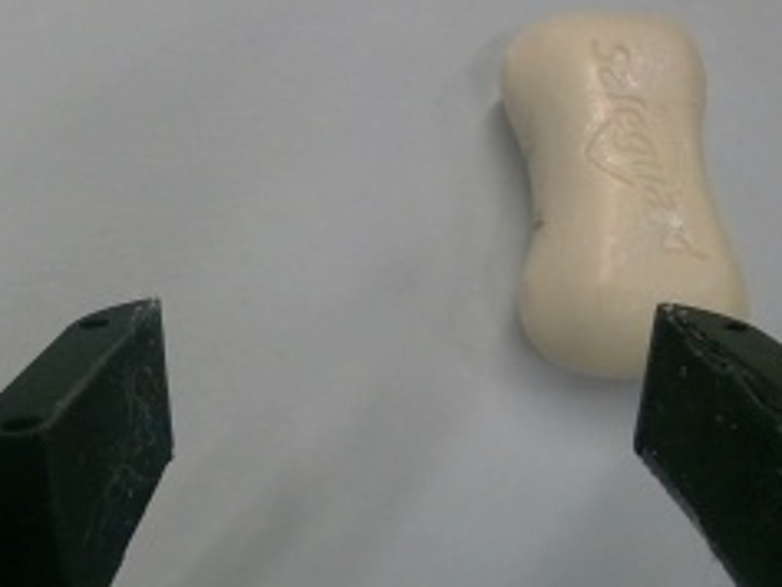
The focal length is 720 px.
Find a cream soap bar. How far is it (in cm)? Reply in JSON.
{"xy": [621, 183], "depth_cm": 15.7}
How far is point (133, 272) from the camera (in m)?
0.175
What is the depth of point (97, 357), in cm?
8.6
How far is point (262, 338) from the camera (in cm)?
17.2
